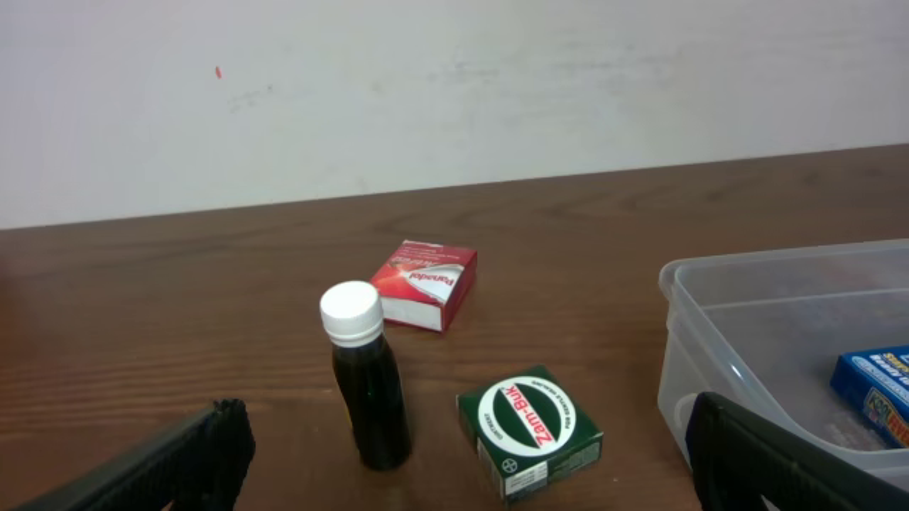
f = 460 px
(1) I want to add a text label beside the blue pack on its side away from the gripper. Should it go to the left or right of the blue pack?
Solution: right
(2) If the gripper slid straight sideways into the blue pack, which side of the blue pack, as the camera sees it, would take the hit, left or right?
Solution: left
